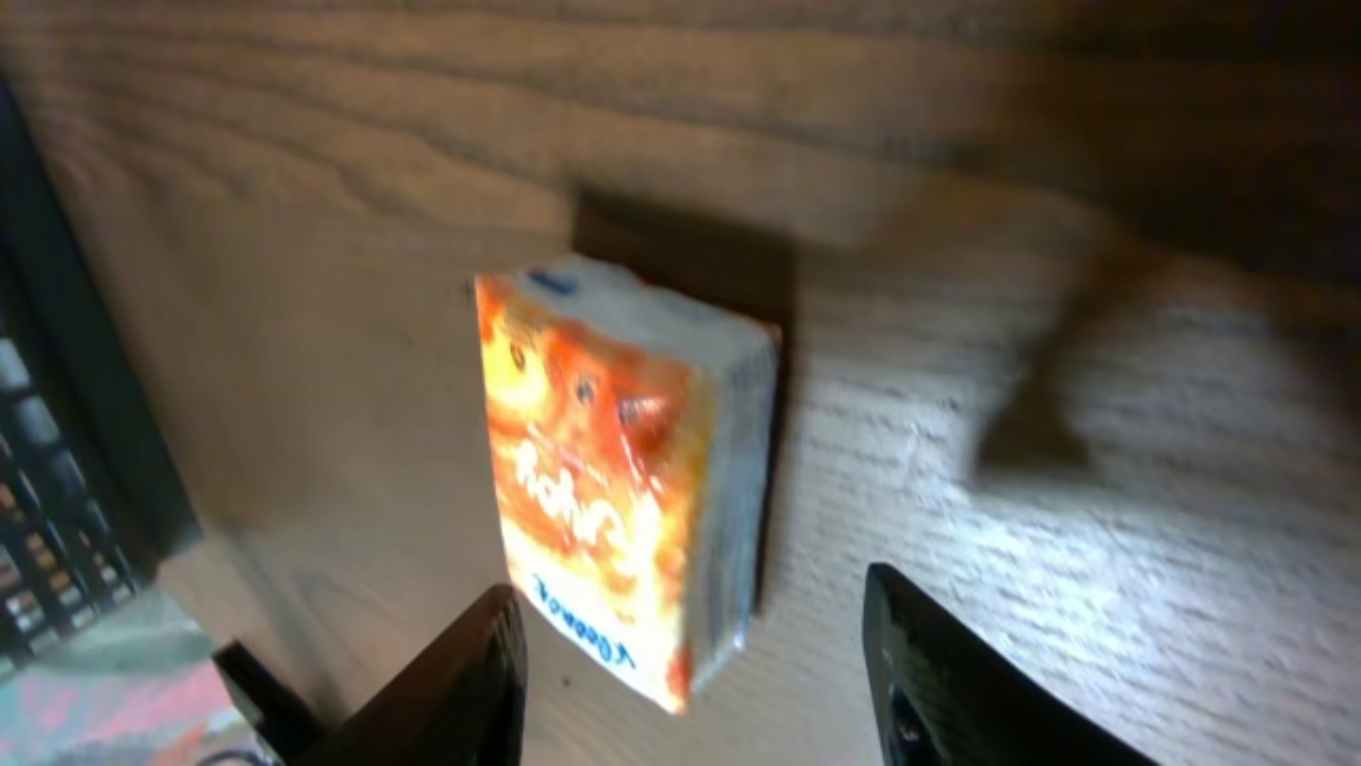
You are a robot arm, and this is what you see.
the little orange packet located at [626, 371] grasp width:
0.050 meters
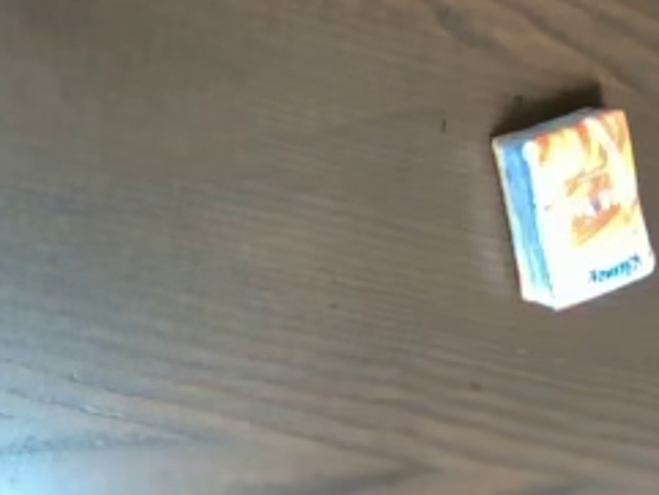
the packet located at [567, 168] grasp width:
0.053 meters
